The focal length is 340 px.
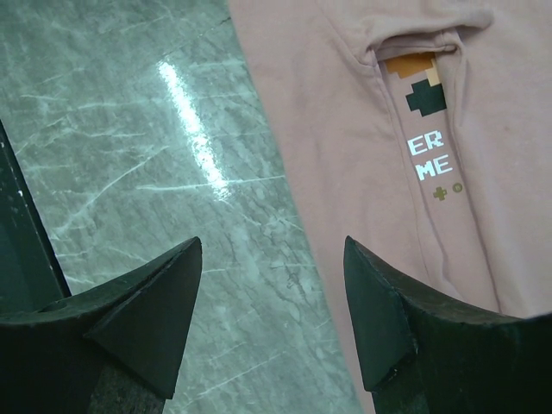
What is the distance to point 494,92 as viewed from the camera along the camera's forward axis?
10.15 inches

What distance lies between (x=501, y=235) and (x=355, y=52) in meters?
0.182

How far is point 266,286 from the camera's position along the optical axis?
0.288 m

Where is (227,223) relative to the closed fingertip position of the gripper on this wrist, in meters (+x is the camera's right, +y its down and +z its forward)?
(-0.043, -0.002, 0.145)

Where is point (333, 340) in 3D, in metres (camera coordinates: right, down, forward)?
(0.042, 0.111, 0.279)

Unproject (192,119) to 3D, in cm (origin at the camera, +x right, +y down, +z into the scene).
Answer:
(-8.0, -7.6, 30.0)

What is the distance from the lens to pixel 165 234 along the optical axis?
0.303m

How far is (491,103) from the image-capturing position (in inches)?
10.19

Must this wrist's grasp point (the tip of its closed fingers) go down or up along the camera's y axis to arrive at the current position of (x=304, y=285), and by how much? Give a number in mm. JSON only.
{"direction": "down", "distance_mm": 49}

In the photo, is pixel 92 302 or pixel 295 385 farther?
pixel 295 385

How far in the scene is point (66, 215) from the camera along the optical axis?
0.319 meters

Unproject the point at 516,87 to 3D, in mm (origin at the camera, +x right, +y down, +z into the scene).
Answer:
(178, -90, 255)

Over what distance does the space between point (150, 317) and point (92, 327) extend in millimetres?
28

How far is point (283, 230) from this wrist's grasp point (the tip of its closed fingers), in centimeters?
13.7

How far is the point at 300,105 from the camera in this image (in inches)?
11.18

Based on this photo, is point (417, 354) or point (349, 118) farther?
point (349, 118)

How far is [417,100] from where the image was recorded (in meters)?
0.268

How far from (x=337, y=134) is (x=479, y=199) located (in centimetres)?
12.1

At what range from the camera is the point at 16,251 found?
32.4 centimetres

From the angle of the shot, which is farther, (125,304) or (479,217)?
(479,217)

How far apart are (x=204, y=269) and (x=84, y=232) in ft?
0.405

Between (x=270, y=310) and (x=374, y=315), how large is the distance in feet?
0.666

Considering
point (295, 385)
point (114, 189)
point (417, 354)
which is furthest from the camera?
point (114, 189)

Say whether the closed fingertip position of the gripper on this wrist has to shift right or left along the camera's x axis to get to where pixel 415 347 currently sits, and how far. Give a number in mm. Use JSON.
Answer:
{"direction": "right", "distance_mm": 32}

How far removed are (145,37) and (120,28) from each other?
28 mm

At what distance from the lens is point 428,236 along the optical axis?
10.50 inches

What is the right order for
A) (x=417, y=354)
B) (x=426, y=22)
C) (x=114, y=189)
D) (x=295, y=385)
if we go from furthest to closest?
(x=114, y=189)
(x=295, y=385)
(x=426, y=22)
(x=417, y=354)
